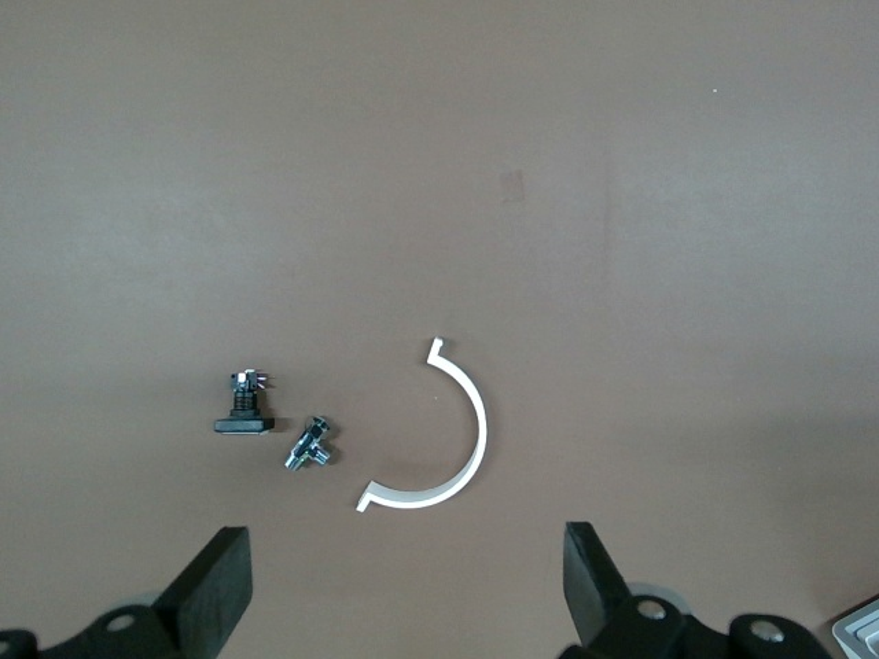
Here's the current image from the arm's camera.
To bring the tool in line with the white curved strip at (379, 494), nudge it left.
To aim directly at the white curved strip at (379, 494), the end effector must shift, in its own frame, down.
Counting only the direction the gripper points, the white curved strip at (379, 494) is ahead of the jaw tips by 0.37 m.
